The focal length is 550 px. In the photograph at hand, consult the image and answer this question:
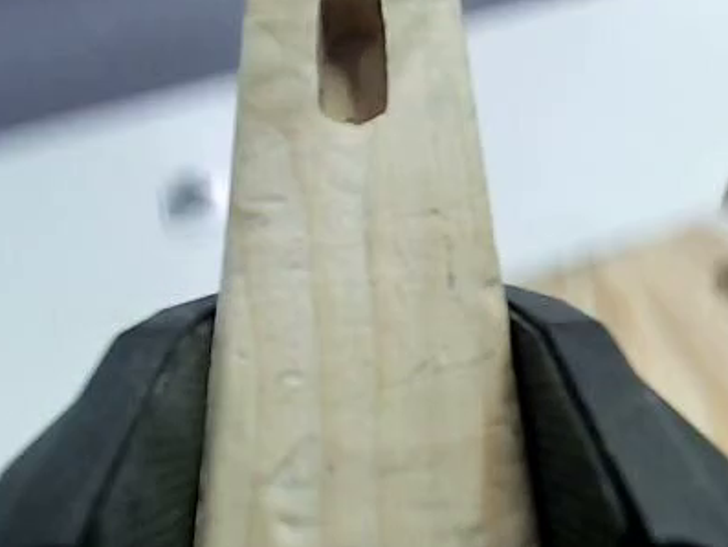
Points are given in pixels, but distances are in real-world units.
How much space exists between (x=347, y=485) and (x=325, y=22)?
0.08 m

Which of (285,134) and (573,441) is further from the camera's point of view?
(285,134)

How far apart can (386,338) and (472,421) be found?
0.01 metres

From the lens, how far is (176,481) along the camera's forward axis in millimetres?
66

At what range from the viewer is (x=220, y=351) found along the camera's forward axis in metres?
0.08

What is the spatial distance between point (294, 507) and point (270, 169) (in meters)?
0.05

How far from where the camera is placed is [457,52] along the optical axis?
9.4 centimetres

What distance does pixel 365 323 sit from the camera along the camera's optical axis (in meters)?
0.08

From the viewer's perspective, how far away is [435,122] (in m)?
0.09

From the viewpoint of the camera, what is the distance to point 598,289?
0.25 meters

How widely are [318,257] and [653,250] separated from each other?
0.24 meters

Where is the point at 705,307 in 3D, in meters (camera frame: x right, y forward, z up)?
(0.144, 0.248, -0.015)

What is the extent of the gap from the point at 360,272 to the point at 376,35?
4.9cm

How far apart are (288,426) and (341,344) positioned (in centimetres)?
1.3

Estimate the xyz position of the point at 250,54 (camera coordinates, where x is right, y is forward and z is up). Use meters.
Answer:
(-0.019, 0.092, 0.037)

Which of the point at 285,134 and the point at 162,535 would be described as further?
the point at 285,134

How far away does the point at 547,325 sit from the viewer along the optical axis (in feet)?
0.25

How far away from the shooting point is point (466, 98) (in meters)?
0.09

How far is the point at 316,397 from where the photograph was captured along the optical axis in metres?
0.07

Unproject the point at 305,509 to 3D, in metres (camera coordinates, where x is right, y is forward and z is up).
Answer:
(-0.007, 0.068, -0.029)
